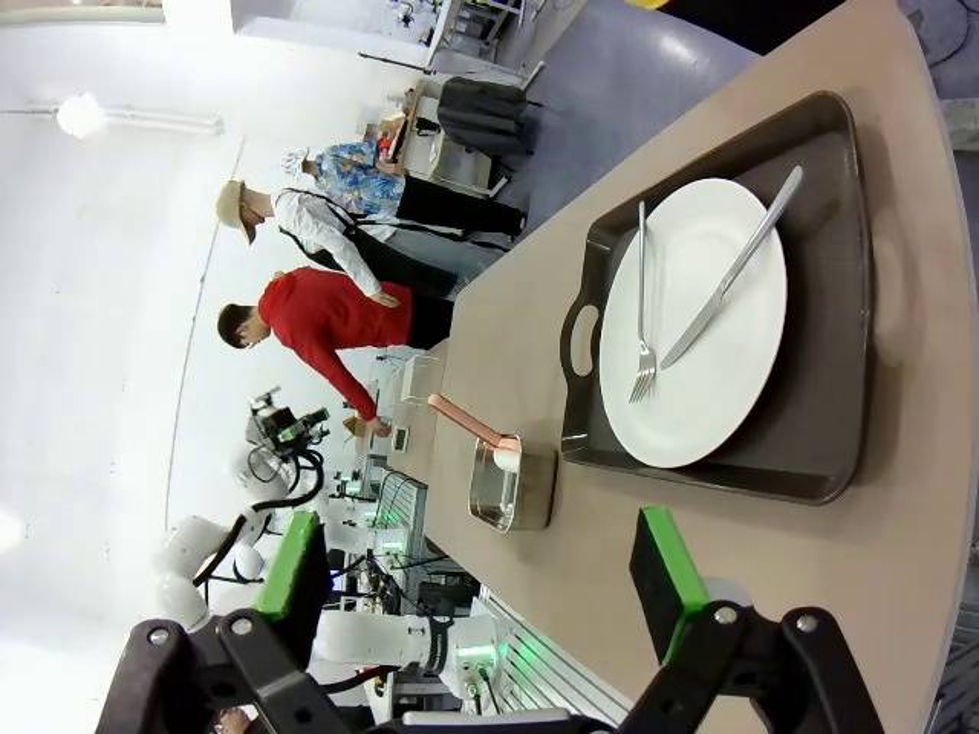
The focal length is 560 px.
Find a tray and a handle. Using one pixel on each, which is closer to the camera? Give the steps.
Tray: at (793, 451), depth ≈ 34.9 cm
Handle: at (436, 401), depth ≈ 70.4 cm
Compare the depths: 34.9 < 70.4
Answer: tray
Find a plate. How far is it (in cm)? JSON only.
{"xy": [701, 225], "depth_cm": 46.3}
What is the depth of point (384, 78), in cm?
389.9
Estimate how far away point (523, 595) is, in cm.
71.2
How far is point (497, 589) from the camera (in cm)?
80.2
